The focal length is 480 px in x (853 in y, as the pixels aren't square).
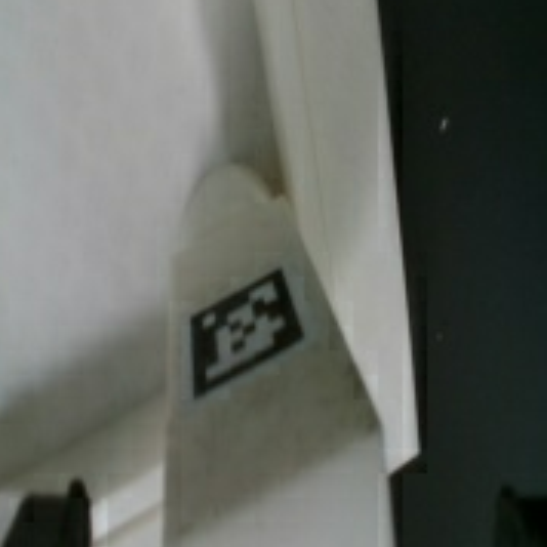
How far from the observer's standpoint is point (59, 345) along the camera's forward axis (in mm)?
153

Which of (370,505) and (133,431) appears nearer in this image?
(370,505)

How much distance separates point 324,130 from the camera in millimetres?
127

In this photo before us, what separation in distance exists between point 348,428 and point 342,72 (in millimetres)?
69

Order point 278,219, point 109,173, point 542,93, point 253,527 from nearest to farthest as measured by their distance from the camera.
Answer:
point 253,527
point 278,219
point 109,173
point 542,93

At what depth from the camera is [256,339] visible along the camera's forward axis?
0.091 m

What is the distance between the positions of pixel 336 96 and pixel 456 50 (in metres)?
0.057

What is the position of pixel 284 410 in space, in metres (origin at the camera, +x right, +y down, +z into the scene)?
(0.002, 0.012, 0.076)

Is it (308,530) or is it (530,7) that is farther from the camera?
(530,7)

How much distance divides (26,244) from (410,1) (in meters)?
0.125

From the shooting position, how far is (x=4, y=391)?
152mm

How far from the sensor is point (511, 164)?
0.172m

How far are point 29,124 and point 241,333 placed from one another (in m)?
0.084

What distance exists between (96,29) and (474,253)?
0.436 ft

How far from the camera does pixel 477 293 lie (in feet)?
0.590

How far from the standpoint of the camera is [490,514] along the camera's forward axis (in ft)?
0.663

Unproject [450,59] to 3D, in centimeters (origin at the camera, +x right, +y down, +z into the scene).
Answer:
(5.8, -3.9, 16.0)

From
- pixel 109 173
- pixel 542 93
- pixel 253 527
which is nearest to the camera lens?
pixel 253 527

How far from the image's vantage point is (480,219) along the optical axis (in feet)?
0.571

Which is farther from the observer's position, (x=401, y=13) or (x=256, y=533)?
(x=401, y=13)

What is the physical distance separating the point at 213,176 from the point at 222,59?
0.065 feet

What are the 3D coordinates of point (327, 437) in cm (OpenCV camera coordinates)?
(0.8, 1.3, 7.0)

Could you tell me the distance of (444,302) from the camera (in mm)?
178
